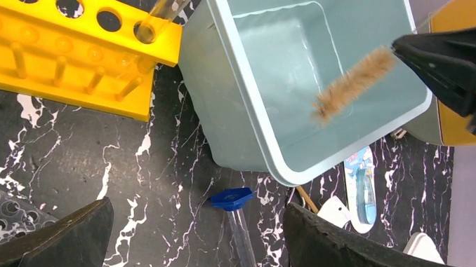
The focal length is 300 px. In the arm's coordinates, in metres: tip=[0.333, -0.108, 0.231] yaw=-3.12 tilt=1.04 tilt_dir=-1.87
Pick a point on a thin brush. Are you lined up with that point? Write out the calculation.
Thin brush: pixel (352, 83)
Going straight down, the gripper lands at: (107, 201)
Offset right in the image ≈ 0.173 m
Offset up in the image ≈ 0.106 m
Image right, in the arm's axes = (cos(yaw), sin(yaw)) = (cos(-3.12), sin(-3.12)) = (-1.000, -0.022)
Image up, in the arm's axes = (-sin(yaw), cos(yaw)) = (0.022, -1.000)
Move = offset right × image right + offset up × image up = 0.173 × (-1.000, -0.022) + 0.106 × (0.022, -1.000) = (-0.171, -0.110) m
New position = tip + move = (0.333, -0.108) + (-0.171, -0.110) = (0.162, -0.218) m
Distance to move = √((-0.171)² + (-0.110)²) = 0.203 m
Lined up (within 0.02 m)? 0.203 ≥ 0.02, so no
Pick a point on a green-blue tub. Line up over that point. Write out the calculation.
Green-blue tub: pixel (224, 105)
Going straight down, the gripper lands at: (107, 201)
Offset right in the image ≈ 0.095 m
Offset up in the image ≈ 0.099 m
Image right, in the arm's axes = (cos(yaw), sin(yaw)) = (cos(-3.12), sin(-3.12)) = (-1.000, -0.022)
Image up, in the arm's axes = (-sin(yaw), cos(yaw)) = (0.022, -1.000)
Move = offset right × image right + offset up × image up = 0.095 × (-1.000, -0.022) + 0.099 × (0.022, -1.000) = (-0.093, -0.101) m
New position = tip + move = (0.333, -0.108) + (-0.093, -0.101) = (0.240, -0.209) m
Distance to move = √((-0.093)² + (-0.101)²) = 0.137 m
Lined up before moving (within 0.02 m)? 0.137 ≥ 0.02, so no
